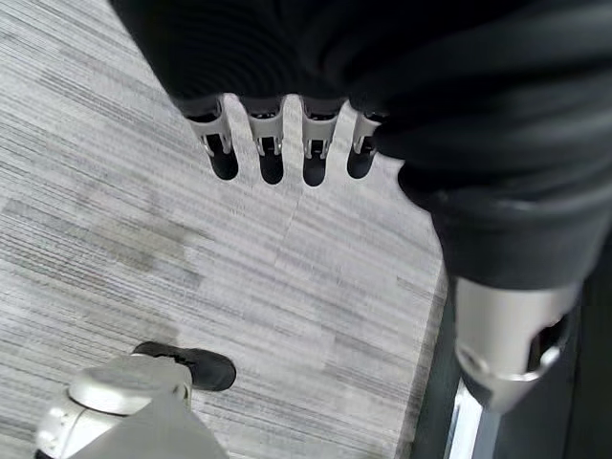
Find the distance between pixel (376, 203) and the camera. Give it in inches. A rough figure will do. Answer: Approximately 28 inches.
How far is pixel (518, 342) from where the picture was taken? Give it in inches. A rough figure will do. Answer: Approximately 3 inches.
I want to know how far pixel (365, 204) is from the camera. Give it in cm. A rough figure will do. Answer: Approximately 70 centimetres.
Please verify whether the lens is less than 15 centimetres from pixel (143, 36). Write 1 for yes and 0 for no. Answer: 1
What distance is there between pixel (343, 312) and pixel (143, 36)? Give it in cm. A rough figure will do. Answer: Approximately 62 centimetres.
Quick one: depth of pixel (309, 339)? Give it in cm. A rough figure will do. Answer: Approximately 63 centimetres.
